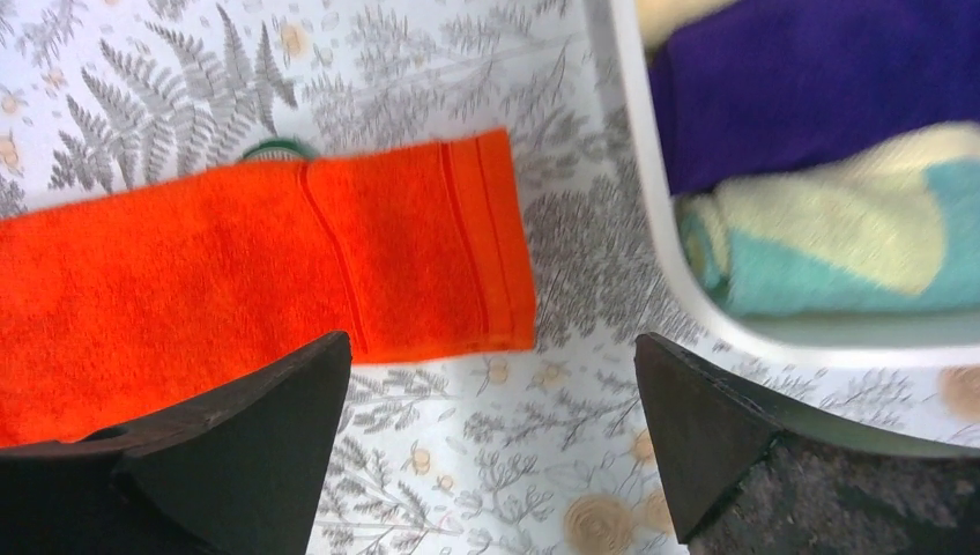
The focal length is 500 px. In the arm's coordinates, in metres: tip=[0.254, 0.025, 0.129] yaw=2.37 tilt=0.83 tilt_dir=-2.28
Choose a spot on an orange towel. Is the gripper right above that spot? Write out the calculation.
Orange towel: at (175, 280)
Going straight down, the gripper lands at: (509, 306)
Offset right in the image ≈ -0.192 m
Offset up in the image ≈ 0.013 m
Image right, in the arm's axes = (cos(yaw), sin(yaw)) = (cos(2.37), sin(2.37)) = (-0.717, 0.697)
Image up, in the arm's axes = (-sin(yaw), cos(yaw)) = (-0.697, -0.717)
Move = offset right × image right + offset up × image up = -0.192 × (-0.717, 0.697) + 0.013 × (-0.697, -0.717) = (0.129, -0.143) m
Target = tip + move = (0.254, 0.025) + (0.129, -0.143) = (0.383, -0.118) m
Length of the move = √(0.129² + (-0.143)²) = 0.193 m
Lined up (within 0.02 m)? 0.193 ≥ 0.02, so no
